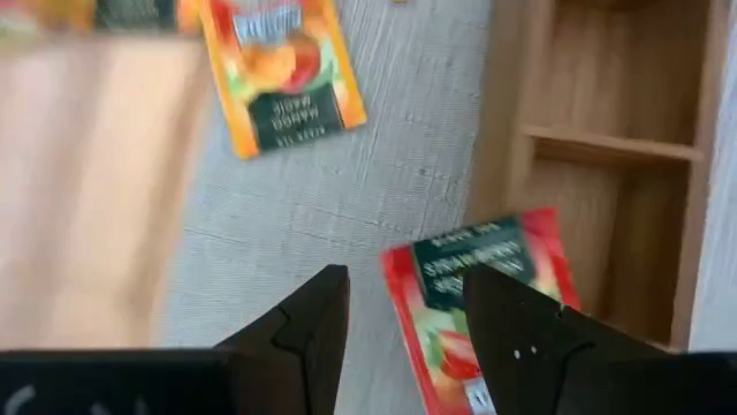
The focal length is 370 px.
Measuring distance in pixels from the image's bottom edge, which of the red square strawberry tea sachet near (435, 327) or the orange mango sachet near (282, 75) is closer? The red square strawberry tea sachet.
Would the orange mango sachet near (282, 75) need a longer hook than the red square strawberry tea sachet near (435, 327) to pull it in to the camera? Yes.
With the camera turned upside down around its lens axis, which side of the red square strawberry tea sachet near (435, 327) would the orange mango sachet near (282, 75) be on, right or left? Right.
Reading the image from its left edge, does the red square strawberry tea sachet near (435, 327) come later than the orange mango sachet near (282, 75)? Yes.
